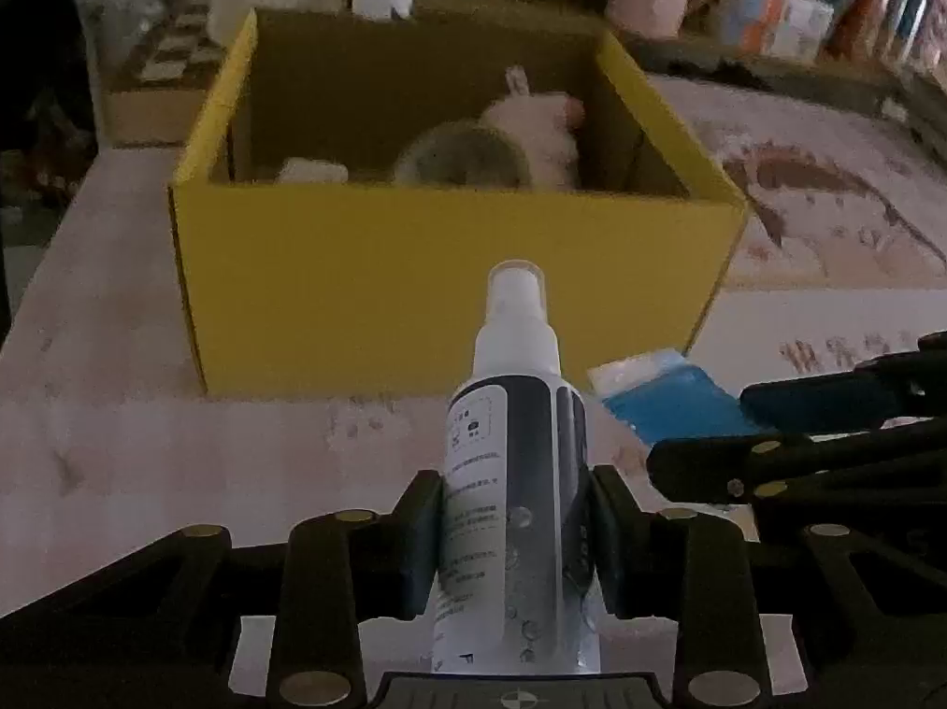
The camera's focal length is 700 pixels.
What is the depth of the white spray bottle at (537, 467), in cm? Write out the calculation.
Physical size ≈ 3.0 cm
Edges: (442, 467), (589, 467)
Size in pixels = 589 - 442 = 147 px
Distance from the camera = focal length · physical size / size in pixels = 700 · 3.0 / 147 = 14.3 cm
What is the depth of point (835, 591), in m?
0.074
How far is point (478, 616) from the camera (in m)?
0.116
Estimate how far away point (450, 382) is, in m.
0.329
